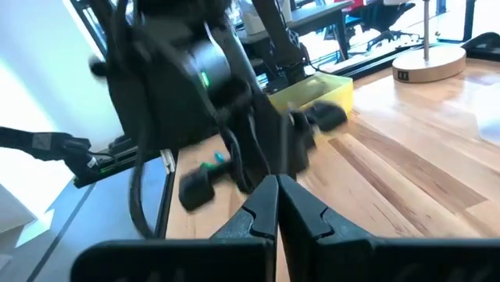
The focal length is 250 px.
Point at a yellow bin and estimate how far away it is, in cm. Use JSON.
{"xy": [308, 94], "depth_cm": 63.2}
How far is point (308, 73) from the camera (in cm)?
69.7
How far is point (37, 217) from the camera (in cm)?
270.2
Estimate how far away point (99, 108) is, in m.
3.351
